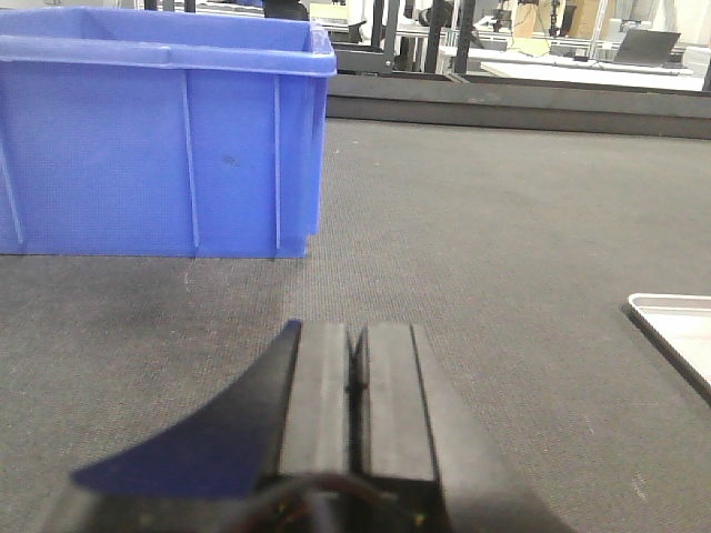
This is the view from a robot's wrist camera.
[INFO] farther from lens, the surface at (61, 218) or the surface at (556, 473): The surface at (61, 218).
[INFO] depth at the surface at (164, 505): 2.3 in.
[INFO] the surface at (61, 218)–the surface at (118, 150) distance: 3.0 in.
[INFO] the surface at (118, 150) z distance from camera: 16.1 in.
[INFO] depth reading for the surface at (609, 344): 15.5 in.
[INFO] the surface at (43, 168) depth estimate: 16.2 in.
